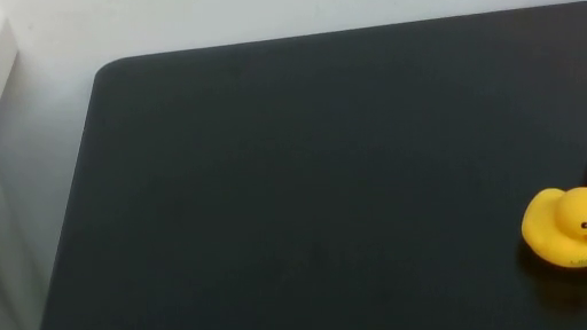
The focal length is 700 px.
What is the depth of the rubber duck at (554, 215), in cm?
38.7
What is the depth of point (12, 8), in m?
0.64
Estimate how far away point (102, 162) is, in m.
0.51
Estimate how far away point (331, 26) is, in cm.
65.7
